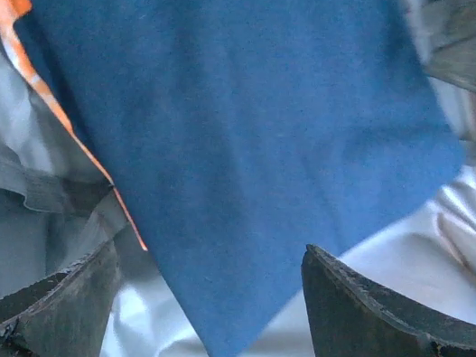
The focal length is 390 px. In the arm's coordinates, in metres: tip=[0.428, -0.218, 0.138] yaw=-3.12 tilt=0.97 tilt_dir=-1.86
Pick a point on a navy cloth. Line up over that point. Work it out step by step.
Navy cloth: pixel (244, 94)
Where the gripper would land: (168, 243)
Offset right in the picture ≈ 0.041 m
Offset up in the picture ≈ 0.079 m
Picture right, in the arm's axes = (cos(yaw), sin(yaw)) = (cos(-3.12), sin(-3.12)) = (-1.000, -0.022)
Picture up, in the arm's axes = (-sin(yaw), cos(yaw)) = (0.022, -1.000)
Move = offset right × picture right + offset up × picture up = 0.041 × (-1.000, -0.022) + 0.079 × (0.022, -1.000) = (-0.039, -0.080) m
New position = tip + move = (0.428, -0.218) + (-0.039, -0.080) = (0.389, -0.298) m
Distance to move = √((-0.039)² + (-0.080)²) = 0.089 m
Lined up before the move (within 0.02 m)? 0.089 ≥ 0.02, so no
